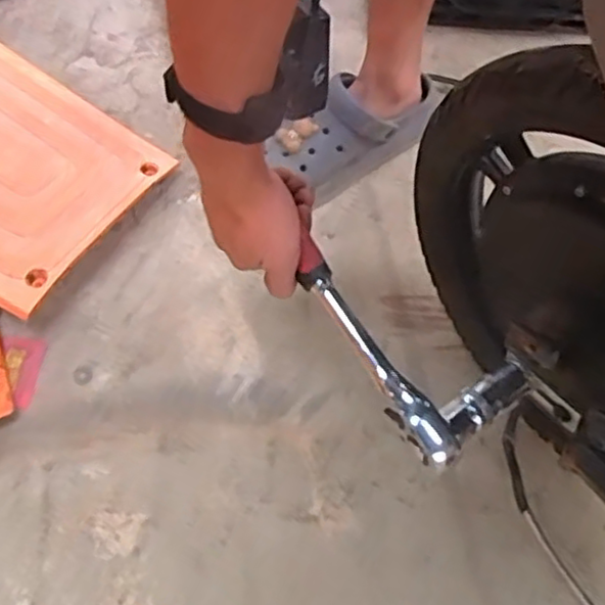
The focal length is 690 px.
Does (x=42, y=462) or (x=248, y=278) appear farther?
(x=248, y=278)

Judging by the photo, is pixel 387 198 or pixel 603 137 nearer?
pixel 603 137

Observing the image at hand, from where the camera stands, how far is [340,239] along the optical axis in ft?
2.47

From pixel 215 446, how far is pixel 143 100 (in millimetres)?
406

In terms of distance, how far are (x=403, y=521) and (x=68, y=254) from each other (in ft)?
1.28

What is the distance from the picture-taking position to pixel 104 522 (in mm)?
625

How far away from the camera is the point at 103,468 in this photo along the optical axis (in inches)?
25.22

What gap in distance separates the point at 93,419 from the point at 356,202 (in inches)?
13.91

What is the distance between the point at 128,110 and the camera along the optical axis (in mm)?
792

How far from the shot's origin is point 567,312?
0.49 m

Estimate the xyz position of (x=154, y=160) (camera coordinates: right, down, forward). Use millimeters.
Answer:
(-161, -156, 737)

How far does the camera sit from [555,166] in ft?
1.52

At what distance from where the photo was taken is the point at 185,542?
0.62 meters

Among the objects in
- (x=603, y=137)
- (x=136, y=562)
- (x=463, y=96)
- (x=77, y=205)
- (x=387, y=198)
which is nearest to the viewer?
(x=603, y=137)

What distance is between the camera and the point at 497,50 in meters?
0.85

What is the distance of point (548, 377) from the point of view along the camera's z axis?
1.525 feet

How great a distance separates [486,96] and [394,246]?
1.006ft

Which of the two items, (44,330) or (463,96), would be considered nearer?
(463,96)

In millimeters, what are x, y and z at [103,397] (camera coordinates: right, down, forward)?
(-187, 86, 664)

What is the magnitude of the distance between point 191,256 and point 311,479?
251mm

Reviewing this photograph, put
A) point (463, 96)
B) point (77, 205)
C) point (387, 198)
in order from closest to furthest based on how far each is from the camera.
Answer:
1. point (463, 96)
2. point (77, 205)
3. point (387, 198)

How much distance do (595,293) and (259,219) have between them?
0.23 meters

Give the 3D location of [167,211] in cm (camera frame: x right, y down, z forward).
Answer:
(-14.7, -10.1, 74.1)
